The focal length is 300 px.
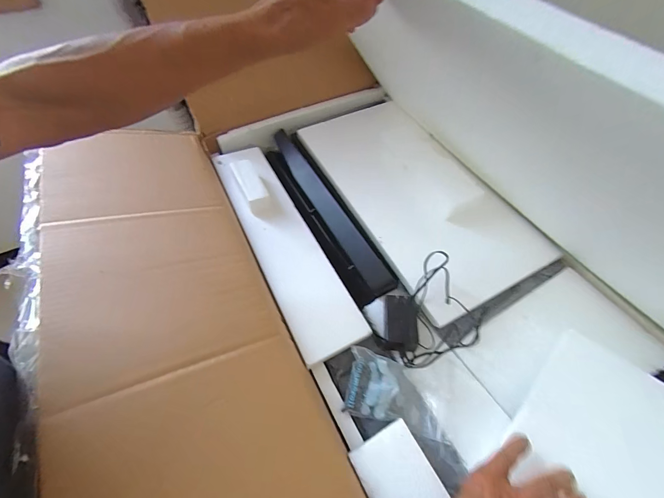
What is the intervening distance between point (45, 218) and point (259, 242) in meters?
0.294

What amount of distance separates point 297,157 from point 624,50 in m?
0.568

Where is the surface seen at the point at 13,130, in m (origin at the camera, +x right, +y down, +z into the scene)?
(-0.276, -0.103, 0.258)

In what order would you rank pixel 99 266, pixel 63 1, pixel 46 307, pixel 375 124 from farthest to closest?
pixel 63 1 > pixel 375 124 > pixel 99 266 > pixel 46 307

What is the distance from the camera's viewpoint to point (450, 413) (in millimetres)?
398

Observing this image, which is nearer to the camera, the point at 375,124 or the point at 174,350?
the point at 174,350

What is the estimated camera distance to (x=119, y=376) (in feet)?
1.021

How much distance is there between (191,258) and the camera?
16.79 inches

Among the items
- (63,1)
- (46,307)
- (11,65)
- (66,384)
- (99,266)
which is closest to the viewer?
(11,65)

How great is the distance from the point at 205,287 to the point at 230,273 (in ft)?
0.135

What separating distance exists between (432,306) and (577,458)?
0.240m

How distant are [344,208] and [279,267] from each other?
0.579 ft

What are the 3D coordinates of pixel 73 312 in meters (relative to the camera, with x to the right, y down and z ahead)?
(-0.291, 0.071, 0.336)

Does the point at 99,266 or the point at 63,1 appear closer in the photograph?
the point at 99,266

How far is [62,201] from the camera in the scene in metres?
0.442

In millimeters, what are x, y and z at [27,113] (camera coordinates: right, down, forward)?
(-263, -117, 258)

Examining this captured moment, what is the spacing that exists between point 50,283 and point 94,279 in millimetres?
41

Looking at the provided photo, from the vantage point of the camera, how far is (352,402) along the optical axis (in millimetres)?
398

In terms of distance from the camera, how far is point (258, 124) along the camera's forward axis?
2.281ft

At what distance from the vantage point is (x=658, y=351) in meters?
0.437

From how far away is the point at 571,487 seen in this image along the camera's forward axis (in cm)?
29.9

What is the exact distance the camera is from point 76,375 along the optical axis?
11.72 inches

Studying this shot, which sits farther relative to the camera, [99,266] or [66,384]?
[99,266]
